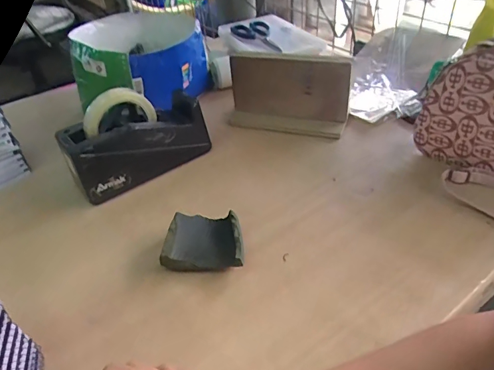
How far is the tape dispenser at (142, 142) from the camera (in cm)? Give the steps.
Edges: (69, 170), (201, 111)
Actual size ~ 21.0 cm
Size in pixels = sqrt((201 - 69)**2 + (170 - 111)**2) = 145 px
Focal length ~ 400 px
Distance from the camera = focal length * actual size / size in pixels = 400 * 21.0 / 145 = 57.9 cm
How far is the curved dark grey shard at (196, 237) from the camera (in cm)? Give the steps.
Edges: (161, 249), (244, 249)
Actual size ~ 9.5 cm
Size in pixels = 244 - 161 = 83 px
Distance from the camera = focal length * actual size / size in pixels = 400 * 9.5 / 83 = 45.8 cm
